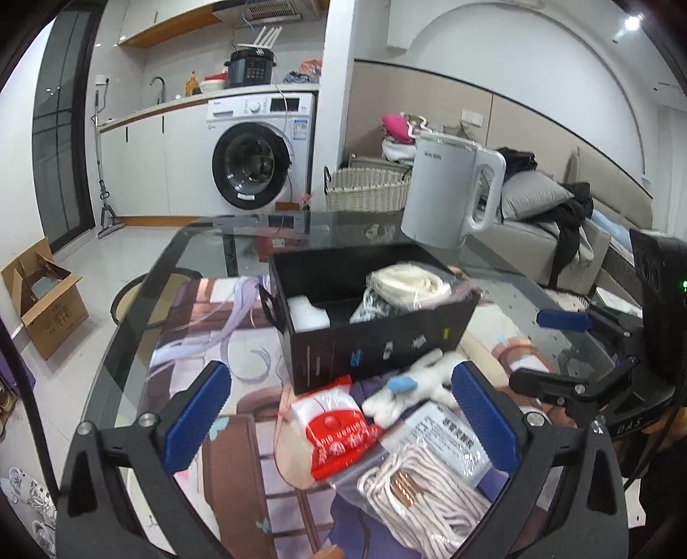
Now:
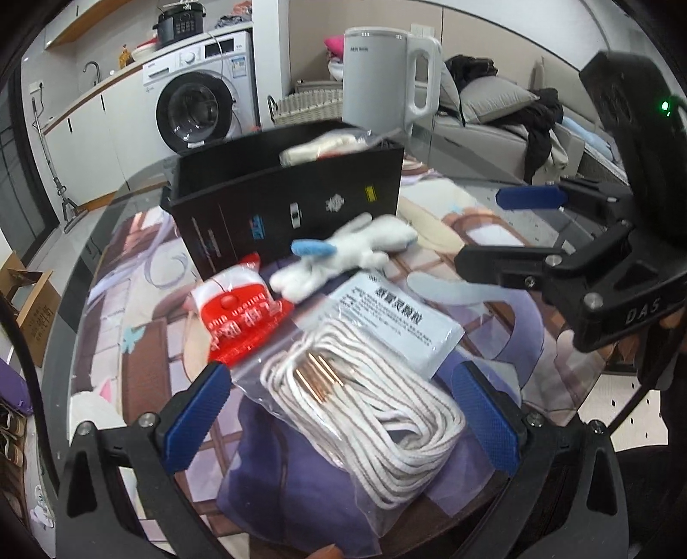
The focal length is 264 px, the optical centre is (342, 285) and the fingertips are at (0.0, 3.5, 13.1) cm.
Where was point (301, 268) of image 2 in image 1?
[387, 397]
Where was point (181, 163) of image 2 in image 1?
[276, 262]
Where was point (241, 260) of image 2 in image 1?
[336, 381]
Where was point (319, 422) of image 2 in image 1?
[406, 519]
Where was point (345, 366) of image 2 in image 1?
[422, 481]
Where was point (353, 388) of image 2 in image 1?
[428, 496]
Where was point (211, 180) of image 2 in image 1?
[302, 283]
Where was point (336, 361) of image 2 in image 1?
[417, 477]
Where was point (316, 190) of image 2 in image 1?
[408, 331]
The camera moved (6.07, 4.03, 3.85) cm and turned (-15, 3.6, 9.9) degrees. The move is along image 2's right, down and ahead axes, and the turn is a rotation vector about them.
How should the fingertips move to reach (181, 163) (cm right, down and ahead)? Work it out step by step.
Match in image 1: (276, 262)
Lens distortion: too large to triangulate
Depth ≈ 19.3 cm
Right of the camera ≈ -15.0 cm
Down from the camera ≈ -11.4 cm
Offset = (right, down, depth) - fingertips = (-15.0, -11.4, 19.3) - (0.0, 3.5, 13.1) = (-15.0, -14.9, 6.2) cm
Is that point where the fingertips would close? no
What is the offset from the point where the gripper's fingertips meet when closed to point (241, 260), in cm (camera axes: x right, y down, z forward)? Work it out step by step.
Match in image 1: (336, 381)
Lens distortion: small
With the camera's turn undone = (336, 381) rotated by (15, -3.6, -9.9) degrees = (330, 309)
Disparity in x = 330 - 241 = 89 px
Pixels from centre = 330 - 342 = -12 px
Depth = (focal length × move right - pixels from centre × move ahead) / disparity = (264 × 6.07 - (-12) × 3.85) / 89 = (1602.48 - (-46.2)) / 89 = 1648.68 / 89 = 18.5 cm
Right of the camera ≈ -7.4 cm
Down from the camera ≈ -1.9 cm
Offset = (right, down, depth) - fingertips = (-7.4, -1.9, 18.5) - (0.0, 3.5, 13.1) = (-7.4, -5.4, 5.4) cm
Is that point where the fingertips would close? no
